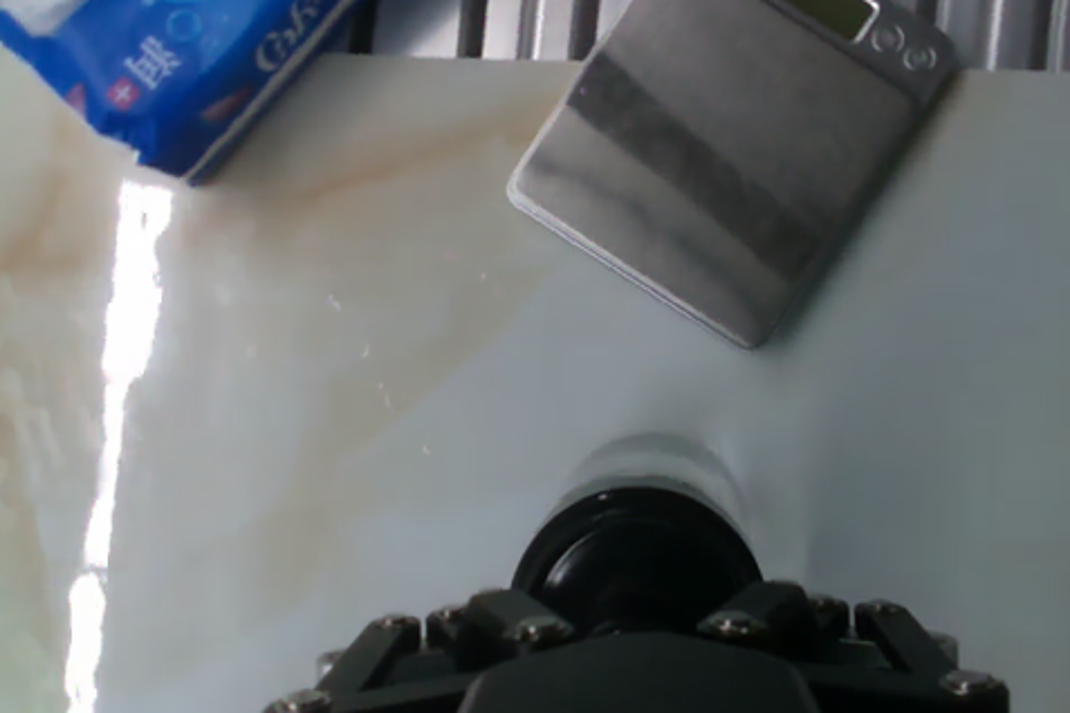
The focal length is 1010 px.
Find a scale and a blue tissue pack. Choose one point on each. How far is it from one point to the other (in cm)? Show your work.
Scale: pixel (739, 140), depth ~ 34.0 cm
Blue tissue pack: pixel (176, 28), depth ~ 31.8 cm
Gap in the image plane ~ 18.1 cm
Depth gap = 34.0 - 31.8 = 2.2 cm
Straight-line distance = sqrt(gap in the image plane**2 + depth gap**2) = sqrt(18.1**2 + 2.2**2) = 18.2 cm
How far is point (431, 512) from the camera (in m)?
0.36
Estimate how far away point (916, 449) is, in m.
0.35
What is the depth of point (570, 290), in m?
0.36
